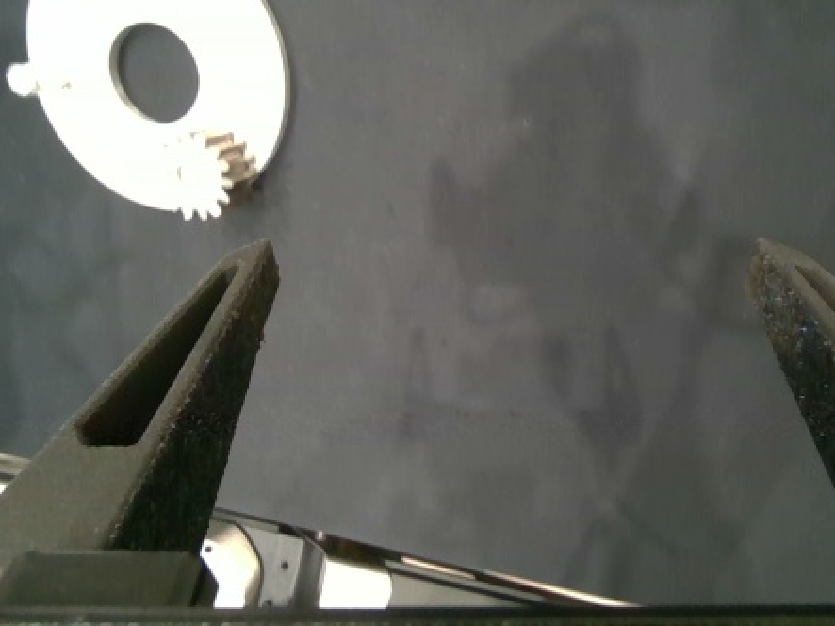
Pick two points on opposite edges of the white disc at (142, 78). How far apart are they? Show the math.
Physical size ≈ 12.1 cm
Endpoints: (36, 78), (287, 78)
Apparent size = 287 − 36 = 251 px
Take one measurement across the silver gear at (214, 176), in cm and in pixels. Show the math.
Physical size ≈ 3.7 cm
Endpoints: (208, 132), (220, 209)
Apparent size = √((220 − 208)² + (209 − 132)²) = 78 px
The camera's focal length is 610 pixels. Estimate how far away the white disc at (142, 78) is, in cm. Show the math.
Distance = focal length × physical size ÷ apparent size = 610 × 12.1 ÷ 251 = 29.4 cm
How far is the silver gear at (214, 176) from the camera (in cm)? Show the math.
Distance = focal length × physical size ÷ apparent size = 610 × 3.7 ÷ 78 = 28.9 cm
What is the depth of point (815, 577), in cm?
35.4
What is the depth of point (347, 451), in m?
0.38
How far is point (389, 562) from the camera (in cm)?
46.7
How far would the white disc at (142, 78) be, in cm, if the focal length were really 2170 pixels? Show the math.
Distance = focal length × physical size ÷ apparent size = 2170 × 12.1 ÷ 251 = 104.6 cm
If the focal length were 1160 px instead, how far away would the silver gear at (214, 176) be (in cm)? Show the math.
Distance = focal length × physical size ÷ apparent size = 1160 × 3.7 ÷ 78 = 55.0 cm
